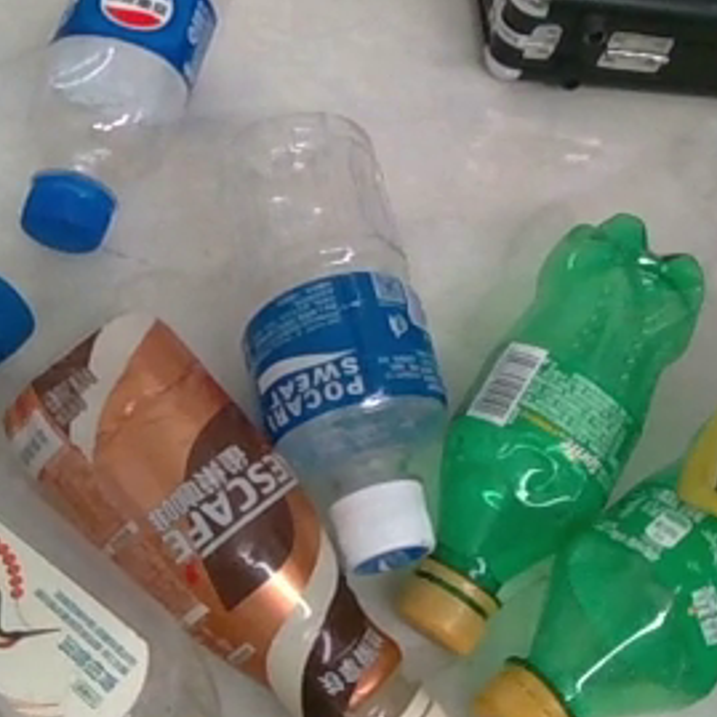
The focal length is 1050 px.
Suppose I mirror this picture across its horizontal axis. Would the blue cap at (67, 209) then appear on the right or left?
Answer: left
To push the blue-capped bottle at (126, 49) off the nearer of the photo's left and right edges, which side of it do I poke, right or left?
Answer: right
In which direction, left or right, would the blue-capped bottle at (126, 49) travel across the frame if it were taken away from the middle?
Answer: left
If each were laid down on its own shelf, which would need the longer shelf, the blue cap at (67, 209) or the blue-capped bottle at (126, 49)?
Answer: the blue-capped bottle
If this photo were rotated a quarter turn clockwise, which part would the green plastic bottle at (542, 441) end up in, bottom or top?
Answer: bottom
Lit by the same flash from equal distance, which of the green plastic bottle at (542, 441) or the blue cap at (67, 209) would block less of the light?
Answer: the blue cap
